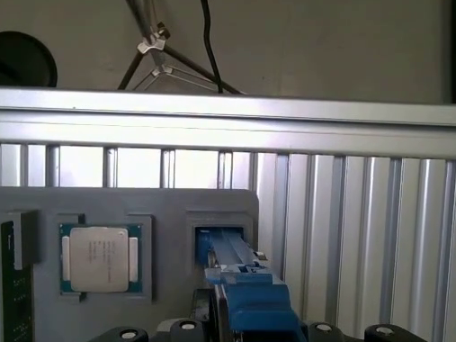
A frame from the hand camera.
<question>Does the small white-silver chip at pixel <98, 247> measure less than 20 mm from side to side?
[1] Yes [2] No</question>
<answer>[2] No</answer>
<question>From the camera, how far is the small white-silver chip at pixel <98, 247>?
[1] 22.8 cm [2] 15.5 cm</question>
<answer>[1] 22.8 cm</answer>
